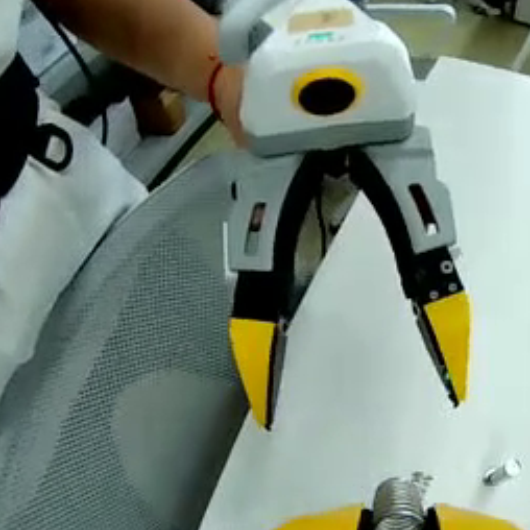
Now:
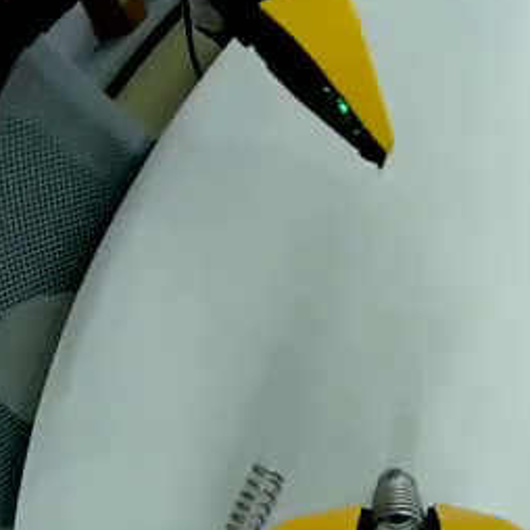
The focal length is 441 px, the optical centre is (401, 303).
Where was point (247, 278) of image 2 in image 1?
[405, 358]
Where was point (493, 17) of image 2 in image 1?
[529, 185]
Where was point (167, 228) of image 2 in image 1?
[343, 326]
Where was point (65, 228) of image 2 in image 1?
hidden
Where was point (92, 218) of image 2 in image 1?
hidden
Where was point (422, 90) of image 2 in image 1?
[492, 243]
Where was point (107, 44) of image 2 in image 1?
[150, 142]
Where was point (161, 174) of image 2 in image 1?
[330, 289]
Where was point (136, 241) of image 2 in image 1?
[320, 333]
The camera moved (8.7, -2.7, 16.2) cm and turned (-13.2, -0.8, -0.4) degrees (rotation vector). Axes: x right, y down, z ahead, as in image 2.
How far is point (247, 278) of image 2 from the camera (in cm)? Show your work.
Match in image 1: (405, 358)
Lens distortion: too large to triangulate
Depth ≈ 21.4 cm
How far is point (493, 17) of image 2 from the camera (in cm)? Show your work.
Match in image 1: (529, 185)
Lens distortion: too large to triangulate
Depth ≈ 27.8 cm
